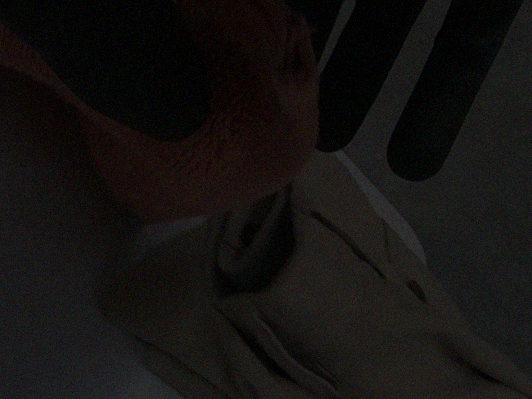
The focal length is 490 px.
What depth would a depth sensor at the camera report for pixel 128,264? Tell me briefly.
Roughly 24.3 centimeters from the viewpoint.
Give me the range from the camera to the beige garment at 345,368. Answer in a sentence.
That's 19.2 centimeters.
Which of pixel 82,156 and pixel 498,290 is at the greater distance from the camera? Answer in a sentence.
Pixel 498,290 is more distant.
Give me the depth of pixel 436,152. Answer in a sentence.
Pixel 436,152 sits about 12.2 centimeters away.
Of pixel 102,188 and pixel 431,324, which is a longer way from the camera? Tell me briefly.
Pixel 102,188.
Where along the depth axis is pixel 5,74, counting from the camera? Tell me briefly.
25.4 centimeters from the camera.
